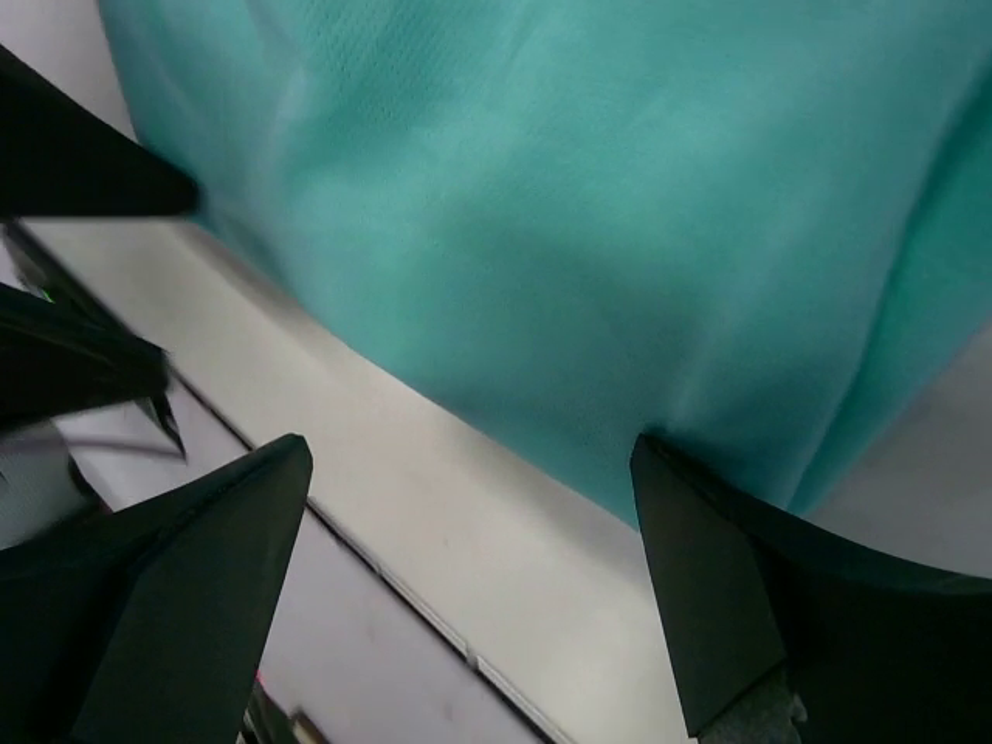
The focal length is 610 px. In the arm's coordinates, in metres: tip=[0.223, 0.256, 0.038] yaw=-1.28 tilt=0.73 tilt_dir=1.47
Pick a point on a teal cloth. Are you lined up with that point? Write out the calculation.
Teal cloth: at (690, 220)
Going straight down, the gripper lands at: (525, 406)
Gap right in the image ≈ 0.034 m
Gap up in the image ≈ 0.060 m
Image right, in the arm's axes = (cos(yaw), sin(yaw)) = (cos(-1.28), sin(-1.28)) = (0.287, -0.958)
Image up, in the arm's axes = (-sin(yaw), cos(yaw)) = (0.958, 0.287)
Move = gap right × image right + gap up × image up = 0.034 × (0.287, -0.958) + 0.060 × (0.958, 0.287) = (0.067, -0.015) m
Goal = tip + move = (0.223, 0.256) + (0.067, -0.015) = (0.290, 0.241) m
Length of the move = √(0.067² + (-0.015)²) = 0.069 m
Lined up (within 0.02 m)? 0.069 ≥ 0.02, so no
